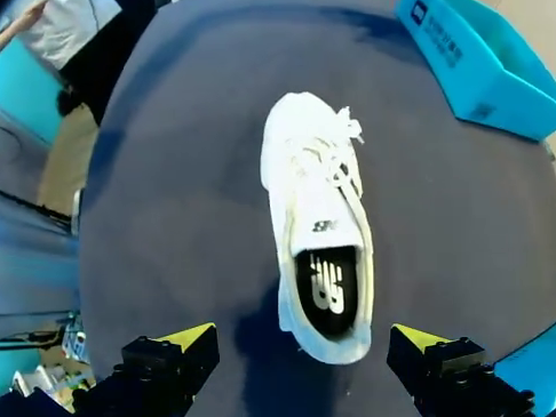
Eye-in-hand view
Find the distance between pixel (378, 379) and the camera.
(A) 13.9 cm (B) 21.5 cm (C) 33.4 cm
B
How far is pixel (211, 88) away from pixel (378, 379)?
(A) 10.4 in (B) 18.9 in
B
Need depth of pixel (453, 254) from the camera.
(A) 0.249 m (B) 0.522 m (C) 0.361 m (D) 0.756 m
A
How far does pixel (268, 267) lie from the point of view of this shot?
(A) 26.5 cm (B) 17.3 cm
A
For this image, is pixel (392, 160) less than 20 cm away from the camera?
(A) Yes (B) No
B
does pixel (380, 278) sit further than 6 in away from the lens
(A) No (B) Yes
B
